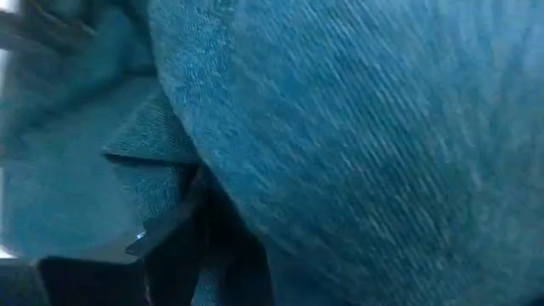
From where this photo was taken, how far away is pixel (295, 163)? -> Roughly 6.9 cm
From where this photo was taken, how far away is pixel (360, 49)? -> Roughly 6.6 cm
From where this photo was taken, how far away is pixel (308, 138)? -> Roughly 6.8 cm
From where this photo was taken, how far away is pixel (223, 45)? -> Roughly 7.4 cm
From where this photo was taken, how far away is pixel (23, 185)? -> Roughly 17.7 cm
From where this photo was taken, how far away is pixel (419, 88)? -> Roughly 6.4 cm
